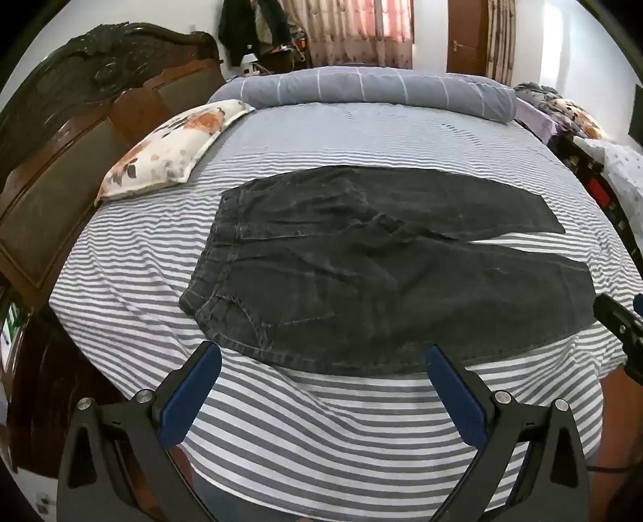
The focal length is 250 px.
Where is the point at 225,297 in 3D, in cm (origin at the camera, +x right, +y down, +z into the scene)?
(-13.9, 3.9, 33.5)

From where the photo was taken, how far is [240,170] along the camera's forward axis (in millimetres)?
556

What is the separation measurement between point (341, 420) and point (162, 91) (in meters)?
1.451

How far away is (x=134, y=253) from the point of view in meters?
0.416

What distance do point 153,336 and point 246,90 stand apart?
1099 mm

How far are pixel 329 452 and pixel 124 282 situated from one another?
0.460 metres

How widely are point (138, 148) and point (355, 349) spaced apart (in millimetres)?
862

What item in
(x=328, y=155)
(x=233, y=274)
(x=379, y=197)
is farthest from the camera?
(x=328, y=155)

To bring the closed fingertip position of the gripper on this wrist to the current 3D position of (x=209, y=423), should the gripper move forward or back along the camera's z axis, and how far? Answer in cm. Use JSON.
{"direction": "forward", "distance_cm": 4.4}

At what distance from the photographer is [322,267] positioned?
34.8 centimetres

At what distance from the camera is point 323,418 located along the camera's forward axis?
232 millimetres

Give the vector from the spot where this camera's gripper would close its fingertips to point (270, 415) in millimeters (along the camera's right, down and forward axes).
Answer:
(-47, 100, 67)

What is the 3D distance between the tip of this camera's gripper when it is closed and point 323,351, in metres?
0.175

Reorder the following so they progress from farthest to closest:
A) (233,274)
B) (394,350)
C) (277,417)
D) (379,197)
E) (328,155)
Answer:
(328,155) > (379,197) > (233,274) > (394,350) > (277,417)

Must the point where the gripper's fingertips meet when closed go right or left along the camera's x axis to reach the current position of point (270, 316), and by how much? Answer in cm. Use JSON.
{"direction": "left", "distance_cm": 6.7}

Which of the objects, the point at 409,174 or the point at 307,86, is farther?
the point at 307,86

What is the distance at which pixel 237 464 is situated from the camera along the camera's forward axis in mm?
152

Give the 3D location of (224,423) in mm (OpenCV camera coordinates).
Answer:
(-87, 136, 177)

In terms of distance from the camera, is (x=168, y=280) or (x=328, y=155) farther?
(x=328, y=155)

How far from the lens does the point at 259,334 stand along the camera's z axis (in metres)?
0.307

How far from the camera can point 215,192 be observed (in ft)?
1.666

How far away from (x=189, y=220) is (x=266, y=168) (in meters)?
0.220

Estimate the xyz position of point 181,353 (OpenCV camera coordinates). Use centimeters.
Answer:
(-18.3, 10.8, 27.3)

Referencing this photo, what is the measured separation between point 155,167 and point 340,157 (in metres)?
0.481

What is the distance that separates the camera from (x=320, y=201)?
434mm

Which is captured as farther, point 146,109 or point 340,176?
point 146,109

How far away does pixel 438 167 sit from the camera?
0.516 meters
